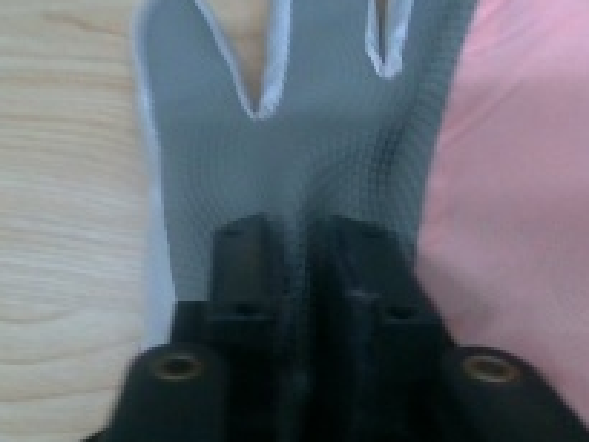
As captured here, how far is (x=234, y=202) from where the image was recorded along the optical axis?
0.379 ft

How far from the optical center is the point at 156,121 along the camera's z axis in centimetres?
12.5

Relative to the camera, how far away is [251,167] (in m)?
0.119

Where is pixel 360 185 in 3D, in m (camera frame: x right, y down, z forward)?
(0.012, -0.006, 0.117)

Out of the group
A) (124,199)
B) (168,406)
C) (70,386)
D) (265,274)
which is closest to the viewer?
(168,406)

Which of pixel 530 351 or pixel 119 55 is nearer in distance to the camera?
pixel 530 351

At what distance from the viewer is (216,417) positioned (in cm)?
6.2

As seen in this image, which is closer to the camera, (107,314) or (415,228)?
(415,228)

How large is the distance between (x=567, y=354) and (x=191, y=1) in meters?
0.105

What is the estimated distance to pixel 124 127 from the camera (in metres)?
0.166

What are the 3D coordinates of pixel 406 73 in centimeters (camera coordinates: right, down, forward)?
(2.1, -2.9, 12.5)

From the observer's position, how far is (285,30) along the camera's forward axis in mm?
135

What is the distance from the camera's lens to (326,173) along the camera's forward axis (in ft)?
0.386

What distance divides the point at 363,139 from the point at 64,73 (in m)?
0.103

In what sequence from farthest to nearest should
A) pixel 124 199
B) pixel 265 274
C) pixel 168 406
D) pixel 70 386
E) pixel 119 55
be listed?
pixel 119 55, pixel 124 199, pixel 70 386, pixel 265 274, pixel 168 406

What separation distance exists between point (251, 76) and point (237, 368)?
10.8 centimetres

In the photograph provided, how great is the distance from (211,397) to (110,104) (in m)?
0.125

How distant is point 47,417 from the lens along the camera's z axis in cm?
13.3

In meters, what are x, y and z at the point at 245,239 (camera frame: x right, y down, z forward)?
(-0.008, 0.003, 0.096)

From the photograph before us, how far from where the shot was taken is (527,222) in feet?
0.349

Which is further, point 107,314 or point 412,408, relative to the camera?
point 107,314
